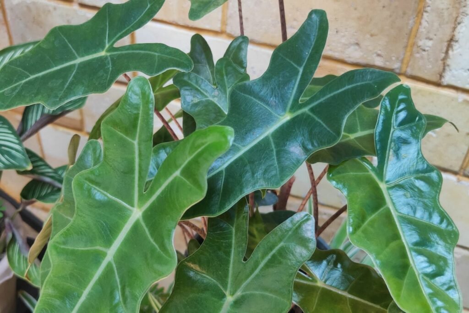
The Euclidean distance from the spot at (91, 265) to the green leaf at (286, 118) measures 11.6in.
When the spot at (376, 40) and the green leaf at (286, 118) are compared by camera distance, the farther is the spot at (376, 40).
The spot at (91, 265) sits 23.2in from the camera.
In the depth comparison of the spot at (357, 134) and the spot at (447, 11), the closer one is the spot at (357, 134).
